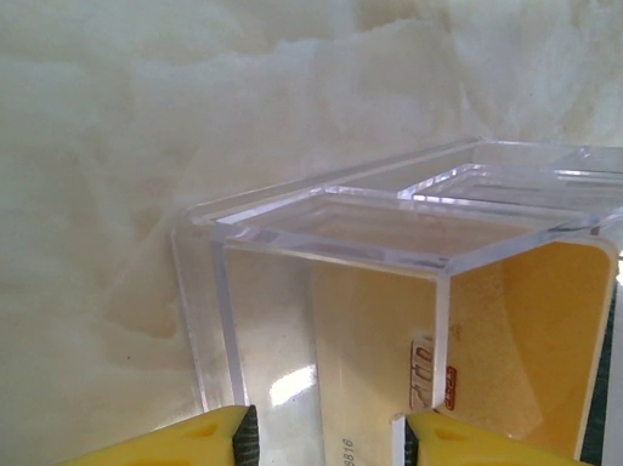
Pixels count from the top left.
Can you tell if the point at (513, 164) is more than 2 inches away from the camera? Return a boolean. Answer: true
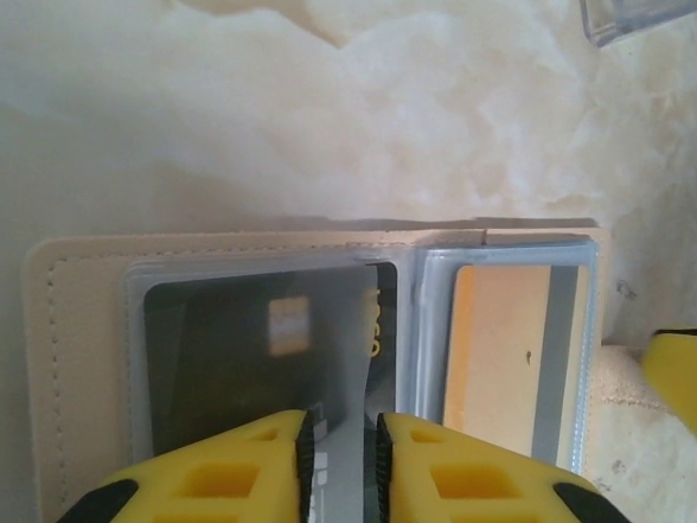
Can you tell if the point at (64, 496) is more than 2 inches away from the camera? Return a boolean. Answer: true
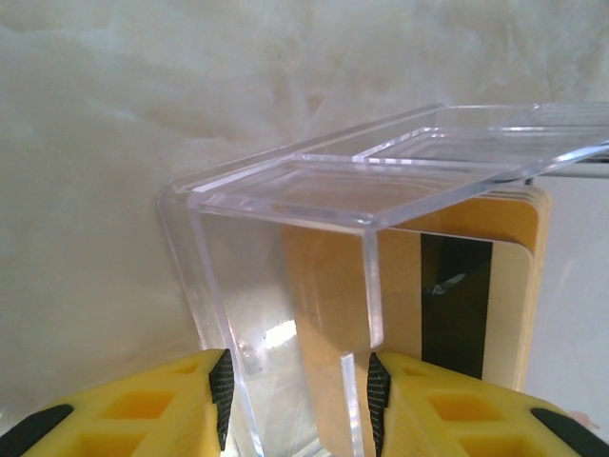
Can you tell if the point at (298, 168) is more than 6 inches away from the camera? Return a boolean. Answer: false
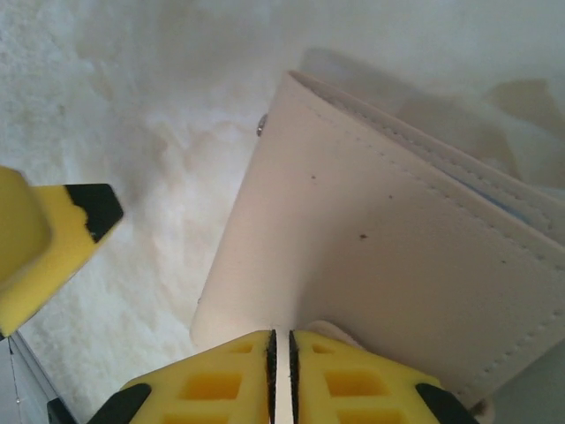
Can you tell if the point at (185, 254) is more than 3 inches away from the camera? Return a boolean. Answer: true
